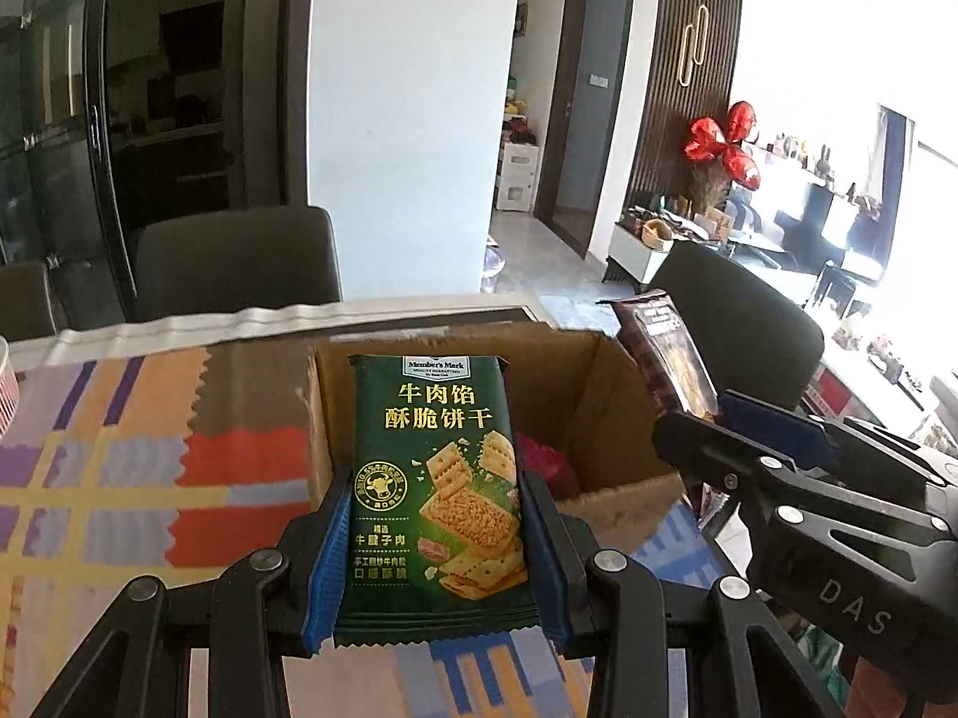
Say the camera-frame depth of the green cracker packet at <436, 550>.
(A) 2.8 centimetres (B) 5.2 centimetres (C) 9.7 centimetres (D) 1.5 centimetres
C
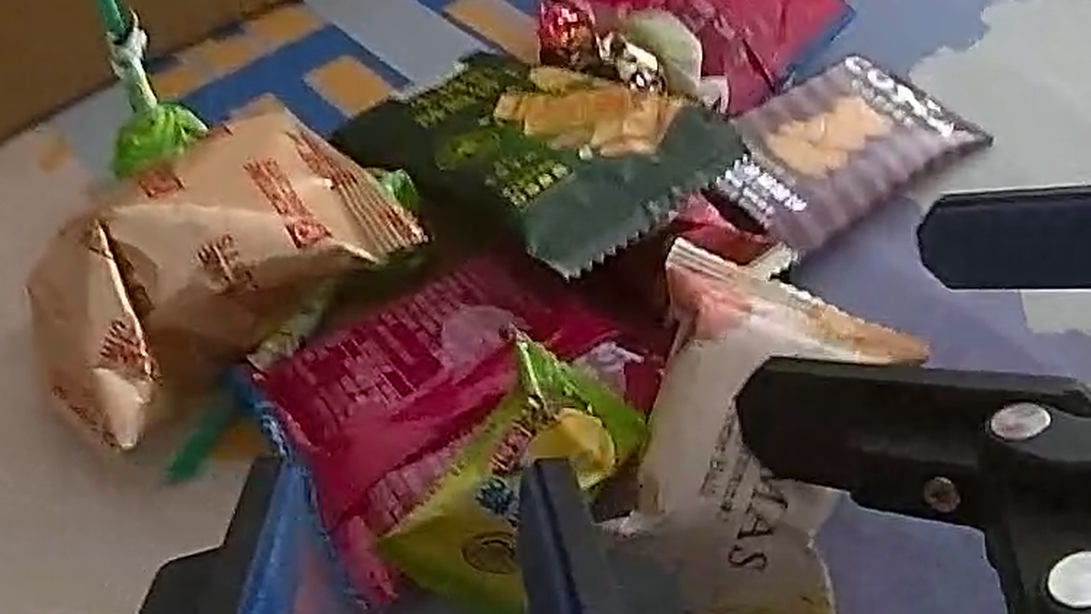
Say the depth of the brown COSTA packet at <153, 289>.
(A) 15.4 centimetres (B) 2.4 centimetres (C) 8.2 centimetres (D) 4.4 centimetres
A
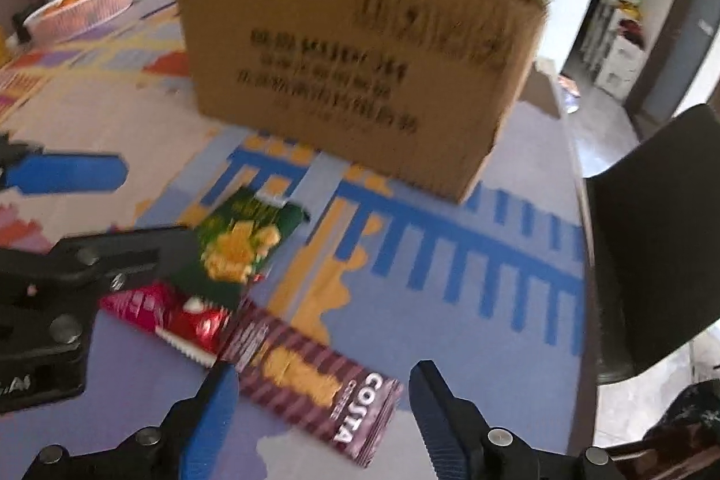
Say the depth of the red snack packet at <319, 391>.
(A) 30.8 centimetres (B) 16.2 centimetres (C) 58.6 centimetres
B
